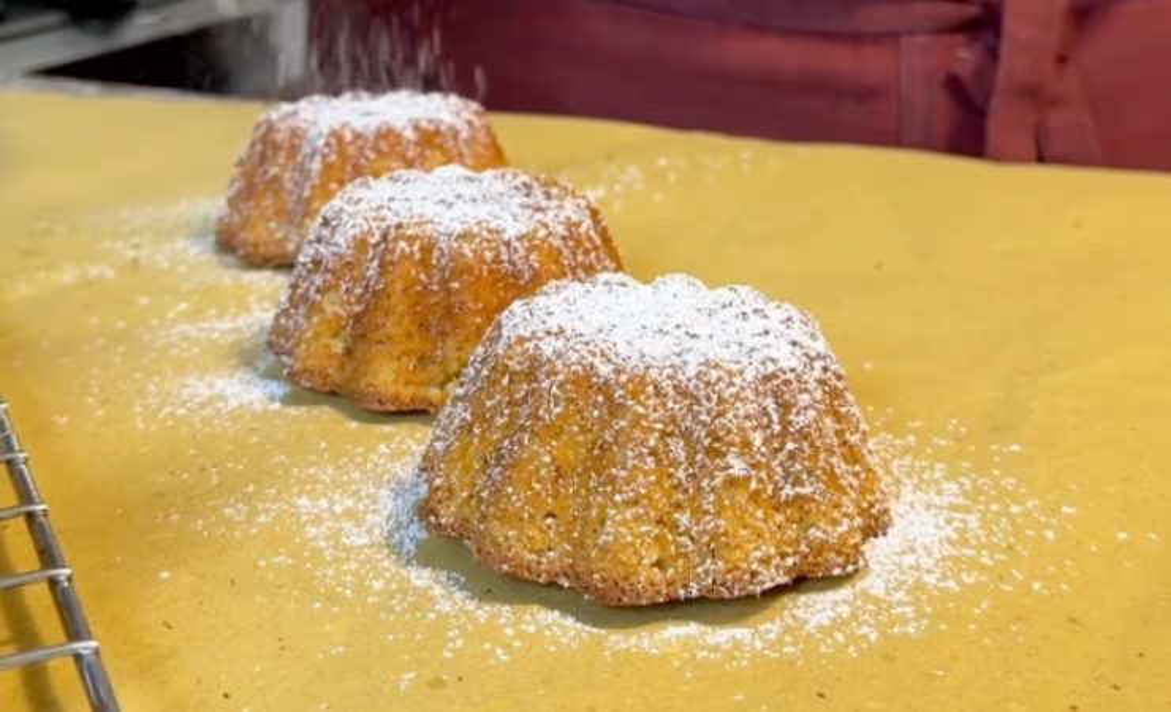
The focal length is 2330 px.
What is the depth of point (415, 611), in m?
0.465
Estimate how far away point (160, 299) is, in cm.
63.3
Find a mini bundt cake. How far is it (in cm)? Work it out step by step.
Location: (655, 445)
Opposite edges: (434, 432), (874, 464)
Apparent size = √((874 - 434)² + (464 - 432)²) = 441 px
Real size ≈ 9.0 cm
Depth = focal length × real size / apparent size = 2330 × 9.0 / 441 = 47.6 cm
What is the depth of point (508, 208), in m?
0.575
